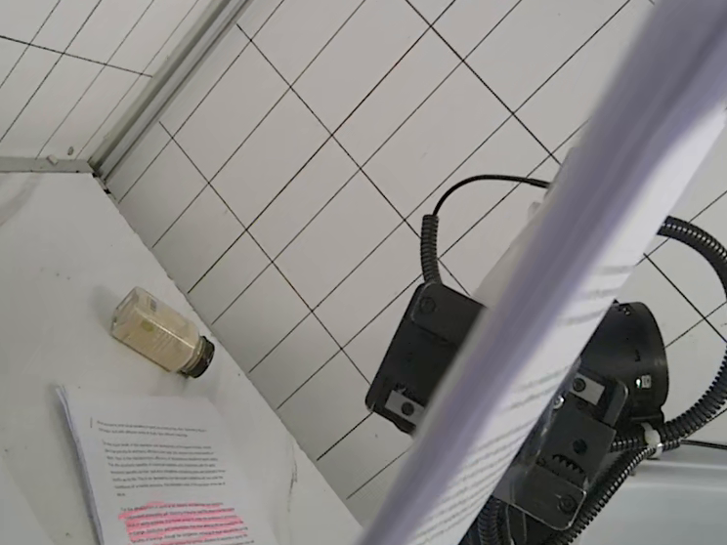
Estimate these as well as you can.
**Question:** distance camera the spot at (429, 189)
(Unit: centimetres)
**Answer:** approx. 80.1cm

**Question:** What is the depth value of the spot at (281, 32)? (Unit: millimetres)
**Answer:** approx. 819mm

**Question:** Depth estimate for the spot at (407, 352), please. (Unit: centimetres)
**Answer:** approx. 32.3cm

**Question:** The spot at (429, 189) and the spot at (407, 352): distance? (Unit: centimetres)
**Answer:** approx. 49.7cm

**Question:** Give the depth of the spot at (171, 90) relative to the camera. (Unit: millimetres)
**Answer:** approx. 855mm

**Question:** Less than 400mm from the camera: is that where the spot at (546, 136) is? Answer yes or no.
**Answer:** no

